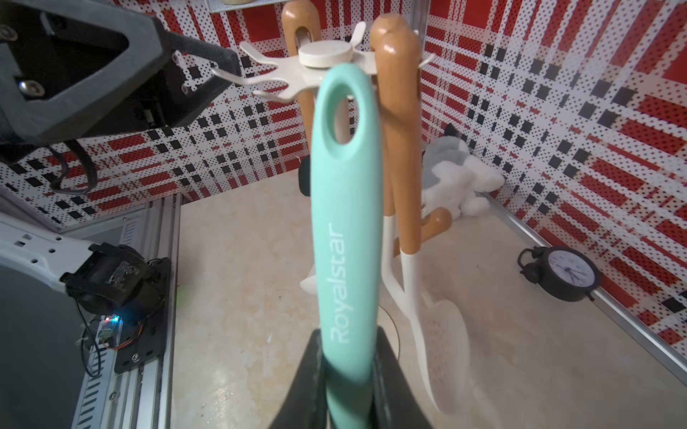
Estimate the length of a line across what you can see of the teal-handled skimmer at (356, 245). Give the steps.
Physical size ~ 2.1 cm
Edge pixels: (313, 247), (381, 245)
Size in the image = sqrt((381 - 313)**2 + (247 - 245)**2) = 68 px
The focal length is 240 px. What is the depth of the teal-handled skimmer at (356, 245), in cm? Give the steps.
Depth = focal length * physical size / size in the image = 240 * 2.1 / 68 = 7.4 cm
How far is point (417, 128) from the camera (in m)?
0.123
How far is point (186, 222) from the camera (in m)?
0.612
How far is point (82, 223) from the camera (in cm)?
63.3
